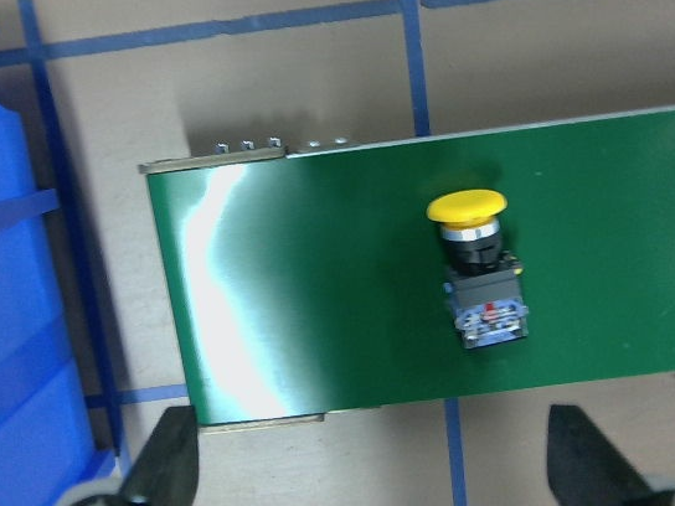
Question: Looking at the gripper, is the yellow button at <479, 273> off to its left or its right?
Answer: Right.

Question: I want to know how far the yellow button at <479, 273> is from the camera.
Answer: 0.306 m.

